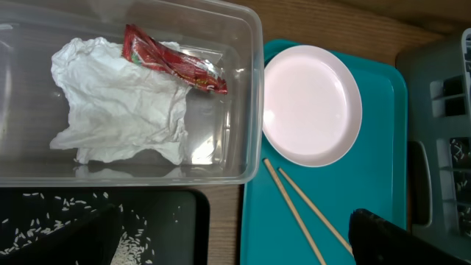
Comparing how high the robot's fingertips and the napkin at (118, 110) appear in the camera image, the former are lower.
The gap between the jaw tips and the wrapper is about 24 cm.
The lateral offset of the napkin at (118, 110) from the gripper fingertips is 14 cm left.
